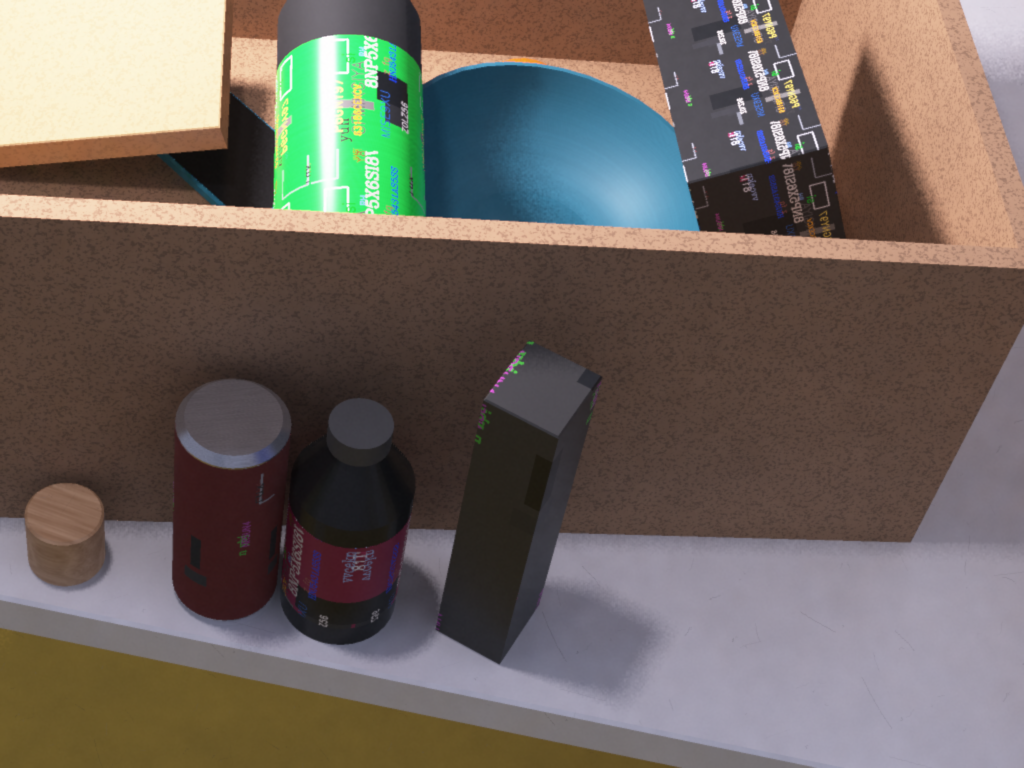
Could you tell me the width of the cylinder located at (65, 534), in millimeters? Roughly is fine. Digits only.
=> 37
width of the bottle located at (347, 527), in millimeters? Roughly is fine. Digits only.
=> 58
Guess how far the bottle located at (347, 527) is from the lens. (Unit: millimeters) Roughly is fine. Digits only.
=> 894
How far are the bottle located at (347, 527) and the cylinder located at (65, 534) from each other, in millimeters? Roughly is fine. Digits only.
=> 151
